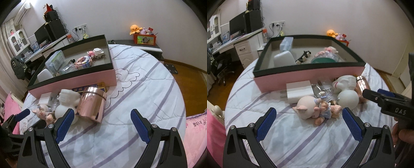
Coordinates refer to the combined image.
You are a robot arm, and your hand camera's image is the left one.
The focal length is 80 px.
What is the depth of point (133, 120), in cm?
10.0
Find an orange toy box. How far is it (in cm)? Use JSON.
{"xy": [144, 39], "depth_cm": 83.2}
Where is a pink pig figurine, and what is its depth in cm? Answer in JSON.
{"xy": [44, 111], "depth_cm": 13.6}
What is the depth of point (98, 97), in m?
0.125
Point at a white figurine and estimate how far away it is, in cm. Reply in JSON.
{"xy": [67, 100], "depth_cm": 12.8}
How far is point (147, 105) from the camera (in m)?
0.127
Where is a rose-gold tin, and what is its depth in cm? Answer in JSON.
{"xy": [92, 104], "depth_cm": 11.7}
